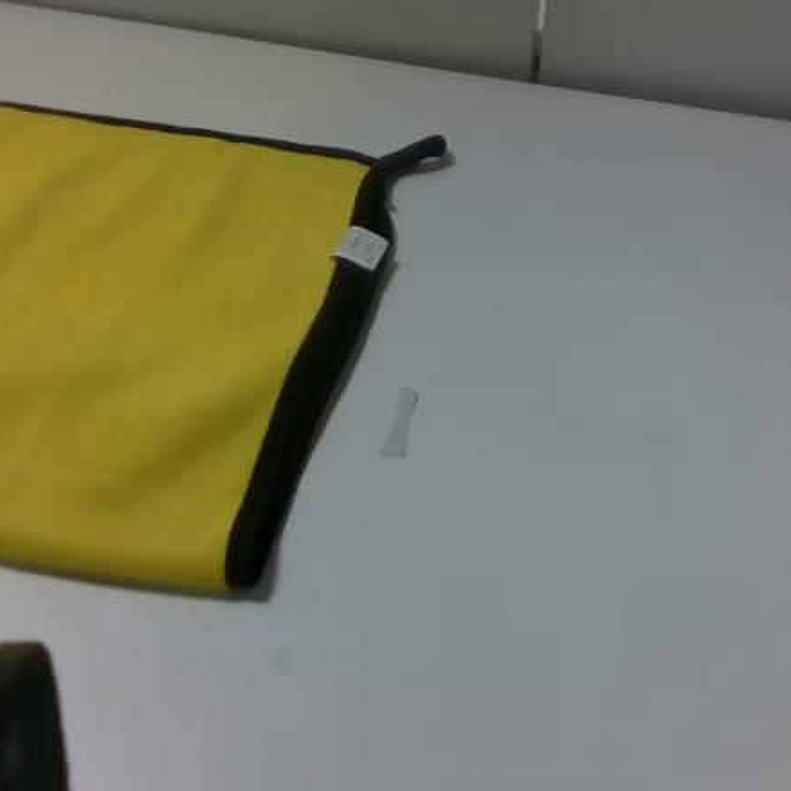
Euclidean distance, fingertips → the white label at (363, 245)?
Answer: approximately 41.7 cm
